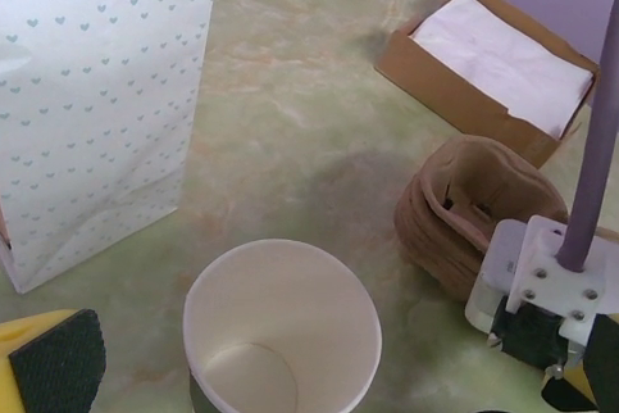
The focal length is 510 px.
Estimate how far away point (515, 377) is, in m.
0.362
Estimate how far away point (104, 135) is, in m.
0.250
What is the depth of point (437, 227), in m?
0.333
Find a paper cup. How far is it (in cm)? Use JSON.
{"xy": [283, 335], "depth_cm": 30.7}
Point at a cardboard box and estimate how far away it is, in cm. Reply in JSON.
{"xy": [406, 64], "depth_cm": 53.4}
